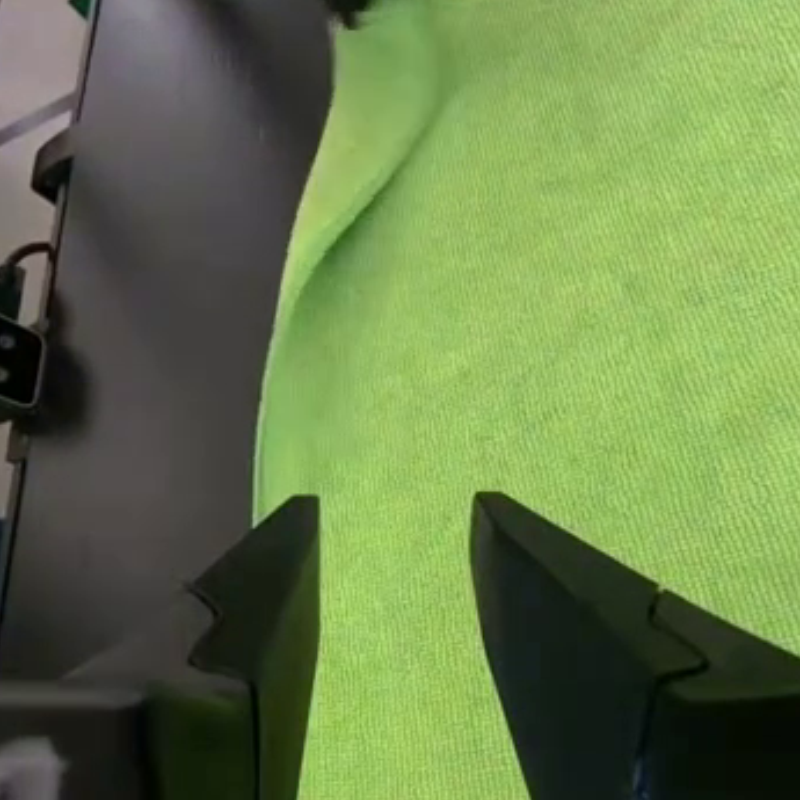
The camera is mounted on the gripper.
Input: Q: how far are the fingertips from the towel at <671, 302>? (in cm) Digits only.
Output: 17.1
